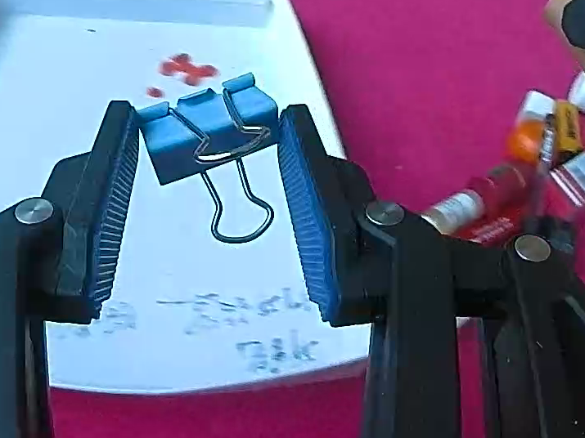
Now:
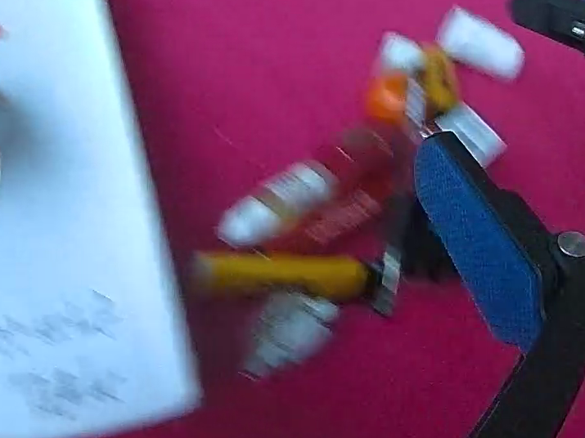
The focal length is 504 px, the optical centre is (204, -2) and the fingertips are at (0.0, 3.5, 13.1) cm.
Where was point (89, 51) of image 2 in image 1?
[294, 93]
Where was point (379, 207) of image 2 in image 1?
[515, 228]
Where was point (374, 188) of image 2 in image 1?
[512, 213]
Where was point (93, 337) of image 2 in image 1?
[295, 312]
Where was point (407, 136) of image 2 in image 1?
[540, 173]
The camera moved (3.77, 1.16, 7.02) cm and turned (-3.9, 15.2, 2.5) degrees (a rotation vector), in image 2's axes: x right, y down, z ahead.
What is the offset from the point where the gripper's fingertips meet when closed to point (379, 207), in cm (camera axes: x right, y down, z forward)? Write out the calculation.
Match in image 1: (515, 228)
Lens distortion: too large to triangulate
Estimated depth: about 21.8 cm
Right of the camera: about 8.4 cm
Down from the camera: about 10.2 cm
From the fingertips = (right, down, depth) - fingertips = (8.4, 10.2, 21.8) - (0.0, 3.5, 13.1) = (8.4, 6.7, 8.7) cm
Between the fingers? no
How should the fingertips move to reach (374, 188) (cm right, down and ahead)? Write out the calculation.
Match in image 1: (512, 213)
Lens distortion: too large to triangulate
Estimated depth: about 22.8 cm
Right of the camera: about 8.4 cm
Down from the camera: about 9.5 cm
From the fingertips = (right, down, depth) - fingertips = (8.4, 9.5, 22.8) - (0.0, 3.5, 13.1) = (8.4, 6.0, 9.7) cm
Between the fingers? no
